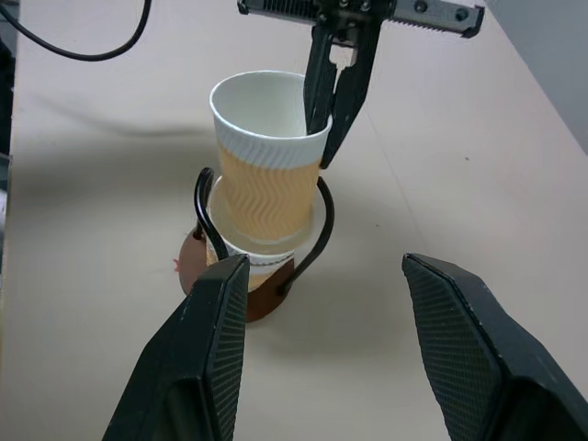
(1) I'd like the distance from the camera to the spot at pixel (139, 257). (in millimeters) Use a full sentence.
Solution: The spot at pixel (139, 257) appears at a camera distance of 315 millimetres.
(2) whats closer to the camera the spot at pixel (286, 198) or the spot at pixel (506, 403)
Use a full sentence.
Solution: Between the spot at pixel (286, 198) and the spot at pixel (506, 403), the one closer to the camera is the spot at pixel (506, 403).
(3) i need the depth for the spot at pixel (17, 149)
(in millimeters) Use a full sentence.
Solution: The range from the camera to the spot at pixel (17, 149) is 331 millimetres.
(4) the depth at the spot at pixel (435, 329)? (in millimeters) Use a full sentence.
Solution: From the viewpoint of this photo, the spot at pixel (435, 329) is 83 millimetres away.
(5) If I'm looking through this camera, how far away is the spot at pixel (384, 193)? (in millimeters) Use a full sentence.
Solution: The estimated depth of the spot at pixel (384, 193) from the camera is 425 millimetres.
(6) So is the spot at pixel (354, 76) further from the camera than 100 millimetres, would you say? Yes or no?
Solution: yes
